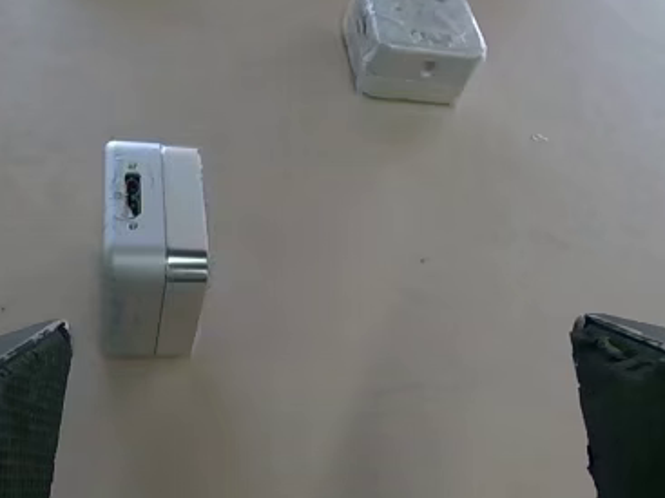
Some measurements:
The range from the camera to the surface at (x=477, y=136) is 25.0 centimeters.
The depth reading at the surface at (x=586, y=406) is 9.8 centimeters.
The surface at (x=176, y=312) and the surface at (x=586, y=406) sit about 8.7 centimeters from each other.
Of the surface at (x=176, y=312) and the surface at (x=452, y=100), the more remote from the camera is the surface at (x=452, y=100).
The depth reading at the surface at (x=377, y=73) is 24.0 centimeters.
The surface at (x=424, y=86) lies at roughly 24.6 centimeters from the camera.
